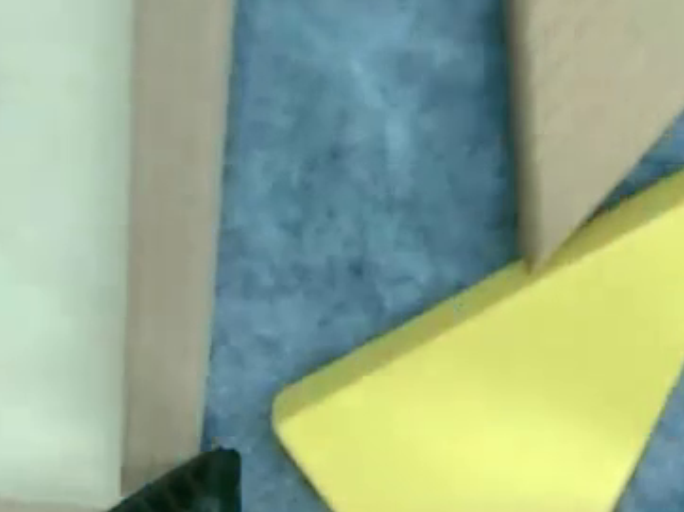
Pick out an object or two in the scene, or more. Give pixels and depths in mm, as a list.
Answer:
- yellow triangle [526, 410]: 109 mm
- plain wooden triangle [632, 44]: 92 mm

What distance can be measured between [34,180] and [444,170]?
5.0cm

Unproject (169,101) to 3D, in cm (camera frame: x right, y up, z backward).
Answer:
(-1.9, 1.7, -9.3)

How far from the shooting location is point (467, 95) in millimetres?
102

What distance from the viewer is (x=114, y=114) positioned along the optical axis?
9.9cm

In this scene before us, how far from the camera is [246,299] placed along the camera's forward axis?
111 mm

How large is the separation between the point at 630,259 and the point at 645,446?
33 mm

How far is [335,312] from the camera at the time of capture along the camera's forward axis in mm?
112

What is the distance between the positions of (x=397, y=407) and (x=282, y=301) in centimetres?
2.0

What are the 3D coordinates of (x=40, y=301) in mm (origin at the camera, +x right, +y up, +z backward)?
(-39, -6, -108)

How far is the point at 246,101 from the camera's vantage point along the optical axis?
10.2 centimetres

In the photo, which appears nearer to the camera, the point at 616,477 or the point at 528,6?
the point at 528,6

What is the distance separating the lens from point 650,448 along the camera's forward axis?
0.120m

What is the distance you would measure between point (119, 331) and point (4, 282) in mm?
16

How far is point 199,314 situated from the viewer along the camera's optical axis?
0.103 metres

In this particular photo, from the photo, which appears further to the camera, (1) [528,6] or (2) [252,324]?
(2) [252,324]

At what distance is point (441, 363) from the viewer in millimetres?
106
